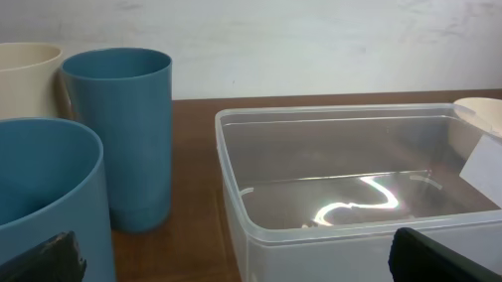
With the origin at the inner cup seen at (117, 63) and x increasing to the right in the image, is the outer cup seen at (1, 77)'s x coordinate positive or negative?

negative

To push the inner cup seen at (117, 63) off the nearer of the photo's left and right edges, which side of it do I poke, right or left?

right

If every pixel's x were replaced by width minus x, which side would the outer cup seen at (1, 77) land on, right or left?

right

